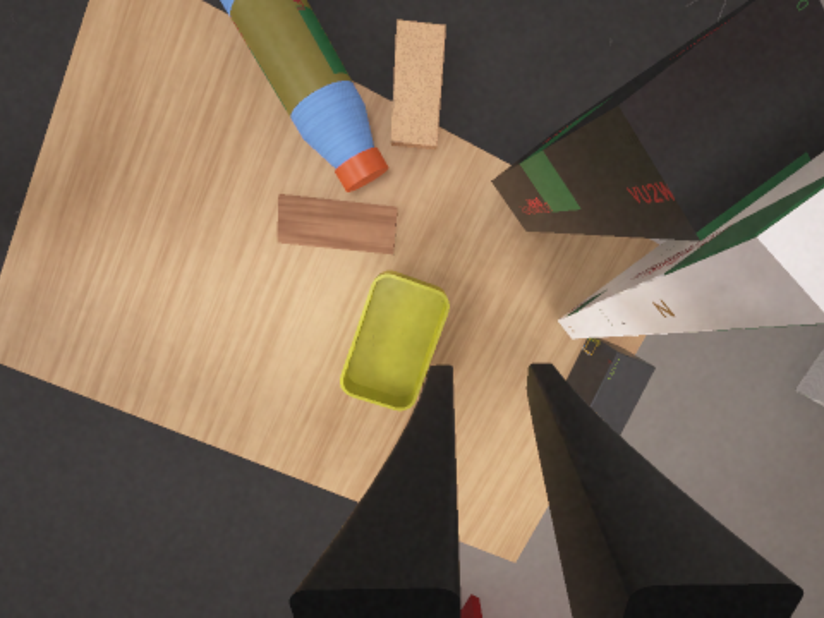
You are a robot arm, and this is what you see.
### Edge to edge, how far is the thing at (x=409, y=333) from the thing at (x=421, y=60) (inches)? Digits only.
3.2

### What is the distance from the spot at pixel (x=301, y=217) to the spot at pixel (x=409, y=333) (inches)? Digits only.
4.2

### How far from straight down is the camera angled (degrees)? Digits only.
11

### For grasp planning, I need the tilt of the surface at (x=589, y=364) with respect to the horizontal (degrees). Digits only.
90

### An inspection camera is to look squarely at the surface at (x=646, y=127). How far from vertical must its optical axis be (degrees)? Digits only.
1

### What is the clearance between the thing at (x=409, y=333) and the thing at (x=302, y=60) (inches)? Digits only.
2.2

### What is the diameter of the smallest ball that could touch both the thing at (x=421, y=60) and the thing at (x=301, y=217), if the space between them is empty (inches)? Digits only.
1.5

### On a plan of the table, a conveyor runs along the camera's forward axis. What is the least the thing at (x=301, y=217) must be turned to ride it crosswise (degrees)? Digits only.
5

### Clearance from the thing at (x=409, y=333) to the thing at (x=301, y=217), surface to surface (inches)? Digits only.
0.4

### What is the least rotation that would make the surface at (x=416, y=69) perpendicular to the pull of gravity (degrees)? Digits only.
0

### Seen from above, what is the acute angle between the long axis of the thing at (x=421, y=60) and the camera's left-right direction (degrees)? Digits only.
86

